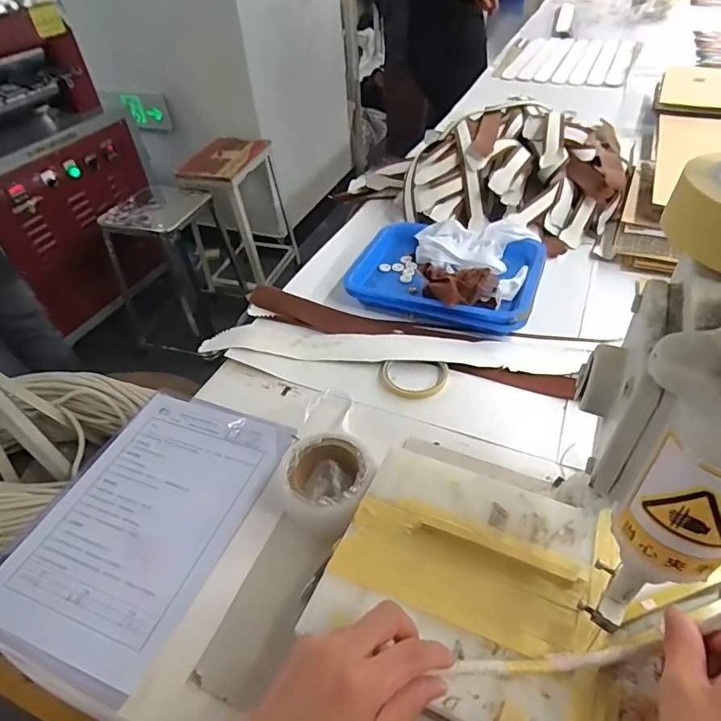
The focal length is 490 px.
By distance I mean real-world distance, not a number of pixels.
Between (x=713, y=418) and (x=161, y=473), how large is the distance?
1.775ft

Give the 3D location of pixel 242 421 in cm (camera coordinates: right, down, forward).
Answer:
(-14.9, 7.7, 61.7)

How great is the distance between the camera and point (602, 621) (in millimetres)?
338

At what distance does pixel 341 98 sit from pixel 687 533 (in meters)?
2.271

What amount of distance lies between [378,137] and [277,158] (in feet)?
2.749

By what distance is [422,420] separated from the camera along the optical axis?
2.043 ft

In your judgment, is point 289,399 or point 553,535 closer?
point 553,535

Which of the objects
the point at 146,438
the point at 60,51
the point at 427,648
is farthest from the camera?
the point at 60,51

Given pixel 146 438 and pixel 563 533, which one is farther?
pixel 146 438

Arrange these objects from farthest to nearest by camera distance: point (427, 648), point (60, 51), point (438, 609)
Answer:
1. point (60, 51)
2. point (438, 609)
3. point (427, 648)

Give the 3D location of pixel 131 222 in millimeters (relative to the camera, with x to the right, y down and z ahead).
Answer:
(-774, -464, 1650)

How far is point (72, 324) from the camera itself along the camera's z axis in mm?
1724

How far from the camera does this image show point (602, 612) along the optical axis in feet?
1.112

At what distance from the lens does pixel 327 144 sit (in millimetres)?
2121

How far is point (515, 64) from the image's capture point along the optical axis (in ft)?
5.299

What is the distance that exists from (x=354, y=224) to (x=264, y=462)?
1.742ft

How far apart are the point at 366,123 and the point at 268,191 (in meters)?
0.863

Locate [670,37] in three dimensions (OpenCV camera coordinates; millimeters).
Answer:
(1169, -1218, 1844)

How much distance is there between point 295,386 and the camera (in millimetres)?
657

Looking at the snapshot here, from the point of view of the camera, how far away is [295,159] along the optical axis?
1.932 m

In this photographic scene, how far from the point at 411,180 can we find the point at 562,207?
0.901 feet

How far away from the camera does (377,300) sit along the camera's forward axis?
0.751 meters

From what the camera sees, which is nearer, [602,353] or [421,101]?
[602,353]
